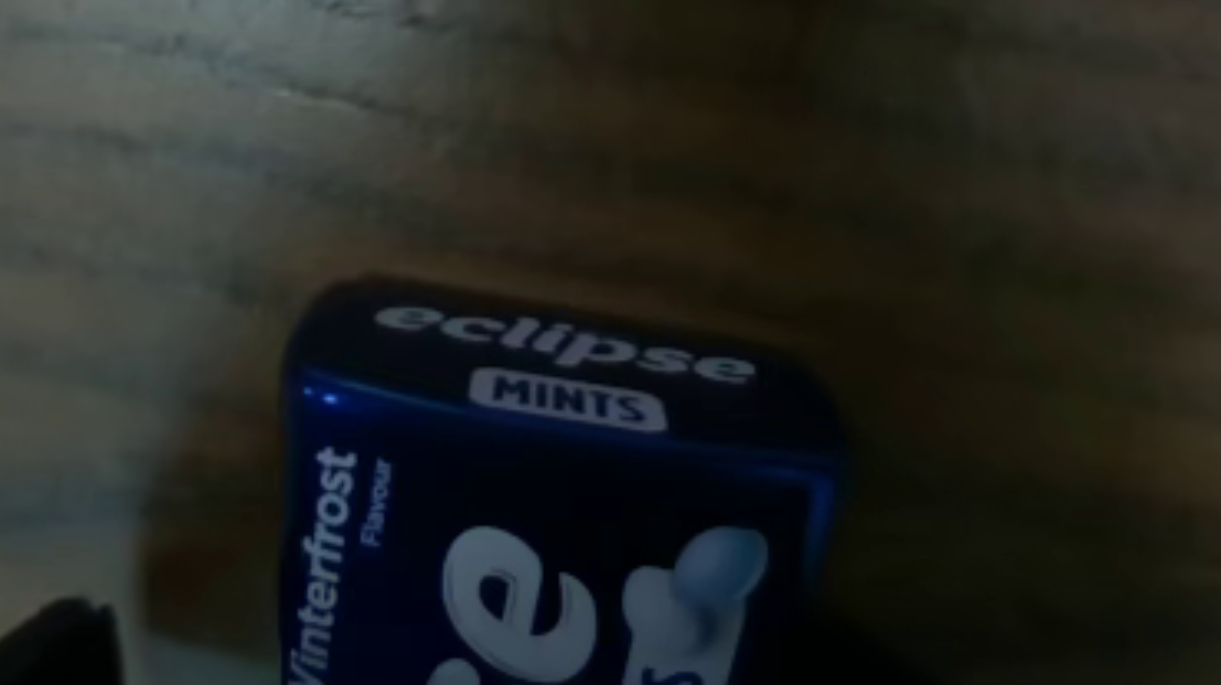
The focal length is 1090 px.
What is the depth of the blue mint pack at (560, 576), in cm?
7.5
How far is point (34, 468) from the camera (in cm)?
10.2
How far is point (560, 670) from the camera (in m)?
0.076
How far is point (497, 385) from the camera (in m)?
0.077
